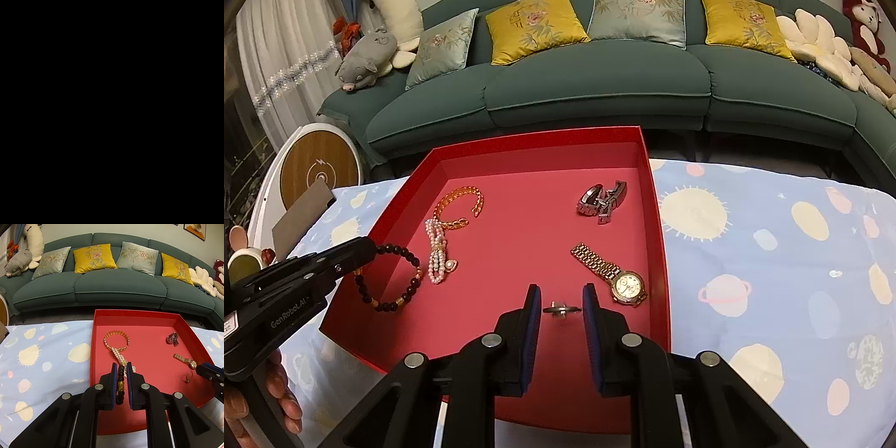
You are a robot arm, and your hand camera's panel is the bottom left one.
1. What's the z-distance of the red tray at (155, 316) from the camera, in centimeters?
About 26.6 cm.
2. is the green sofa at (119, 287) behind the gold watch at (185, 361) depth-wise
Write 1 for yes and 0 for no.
1
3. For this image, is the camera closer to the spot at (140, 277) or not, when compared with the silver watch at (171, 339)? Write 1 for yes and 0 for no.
0
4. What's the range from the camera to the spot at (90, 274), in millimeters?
About 777 mm.
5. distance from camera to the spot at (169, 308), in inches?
About 32.9 in.
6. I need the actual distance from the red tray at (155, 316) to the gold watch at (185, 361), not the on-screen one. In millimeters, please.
About 140 mm.
